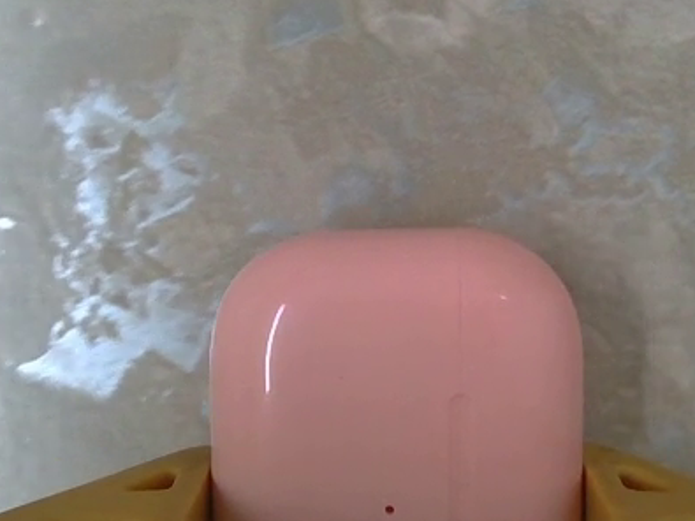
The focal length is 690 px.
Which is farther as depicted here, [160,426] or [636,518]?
[160,426]

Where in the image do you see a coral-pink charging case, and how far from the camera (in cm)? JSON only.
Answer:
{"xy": [396, 412], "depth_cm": 7.7}

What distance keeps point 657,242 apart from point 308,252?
0.050m

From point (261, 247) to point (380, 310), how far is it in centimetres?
2.8

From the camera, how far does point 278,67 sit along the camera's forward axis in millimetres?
98

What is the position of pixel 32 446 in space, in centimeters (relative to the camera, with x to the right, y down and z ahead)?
(-4.5, 2.6, 10.3)

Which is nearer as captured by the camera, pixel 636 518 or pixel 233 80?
pixel 636 518

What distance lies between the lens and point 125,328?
10.1cm

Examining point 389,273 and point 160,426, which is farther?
point 160,426

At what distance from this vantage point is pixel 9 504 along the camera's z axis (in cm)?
10.4

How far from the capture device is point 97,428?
0.335 feet

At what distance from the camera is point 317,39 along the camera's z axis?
98 mm

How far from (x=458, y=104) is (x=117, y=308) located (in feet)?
0.186

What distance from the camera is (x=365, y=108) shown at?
9.8cm

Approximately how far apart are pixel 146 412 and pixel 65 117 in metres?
0.044

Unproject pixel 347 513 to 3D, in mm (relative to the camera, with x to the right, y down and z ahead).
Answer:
(0, 28, 77)

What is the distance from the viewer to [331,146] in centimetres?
9.8

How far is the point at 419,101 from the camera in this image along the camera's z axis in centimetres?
9.7
